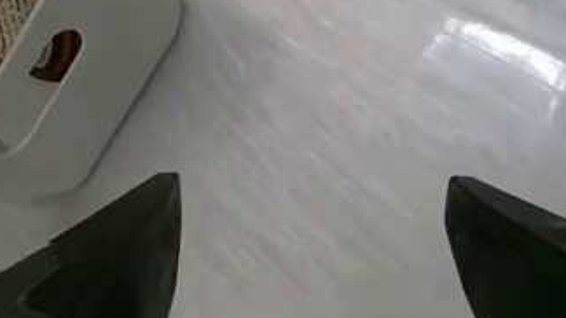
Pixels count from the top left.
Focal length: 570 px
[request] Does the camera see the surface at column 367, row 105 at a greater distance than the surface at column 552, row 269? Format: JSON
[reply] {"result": true}
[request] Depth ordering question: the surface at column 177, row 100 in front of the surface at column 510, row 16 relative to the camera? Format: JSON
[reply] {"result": false}
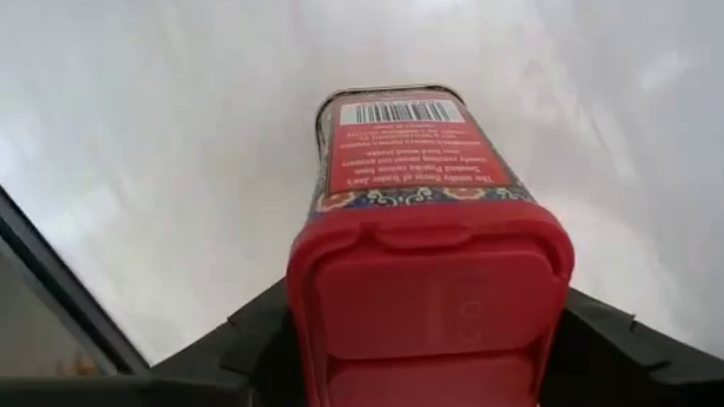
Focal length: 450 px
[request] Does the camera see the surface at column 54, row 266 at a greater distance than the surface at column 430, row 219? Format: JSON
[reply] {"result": true}
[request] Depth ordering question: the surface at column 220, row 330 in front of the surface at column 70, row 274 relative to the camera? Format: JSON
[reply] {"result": true}
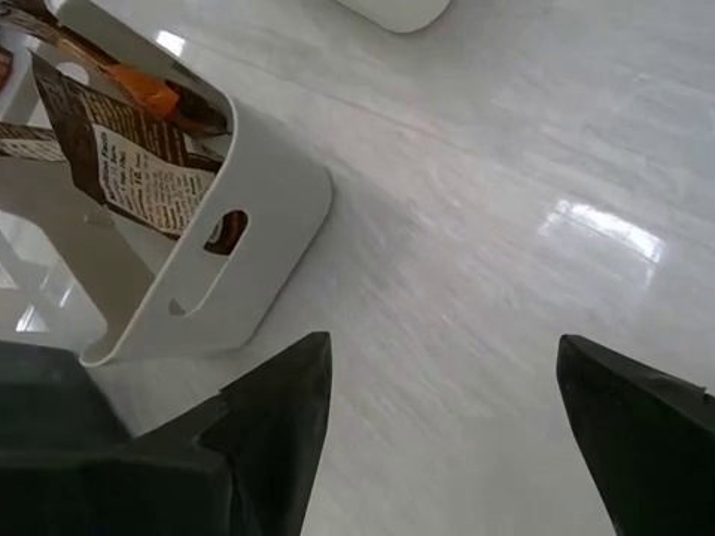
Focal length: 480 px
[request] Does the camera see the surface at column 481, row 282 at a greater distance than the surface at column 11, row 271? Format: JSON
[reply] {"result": false}
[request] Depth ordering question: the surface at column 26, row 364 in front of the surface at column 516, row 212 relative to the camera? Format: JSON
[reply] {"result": false}
